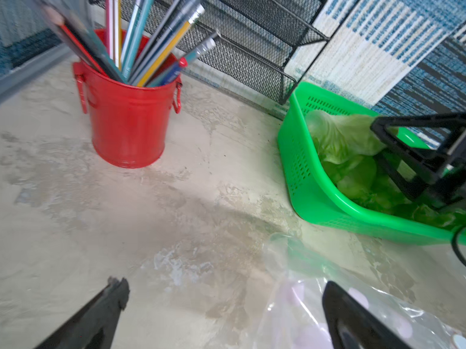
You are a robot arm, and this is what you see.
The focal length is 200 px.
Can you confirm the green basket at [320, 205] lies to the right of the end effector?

yes

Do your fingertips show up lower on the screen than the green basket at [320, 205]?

yes

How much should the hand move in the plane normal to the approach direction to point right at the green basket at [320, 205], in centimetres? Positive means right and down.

[12.6, 6.4]

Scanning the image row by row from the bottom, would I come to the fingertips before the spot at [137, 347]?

no

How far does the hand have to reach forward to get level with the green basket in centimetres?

15.7

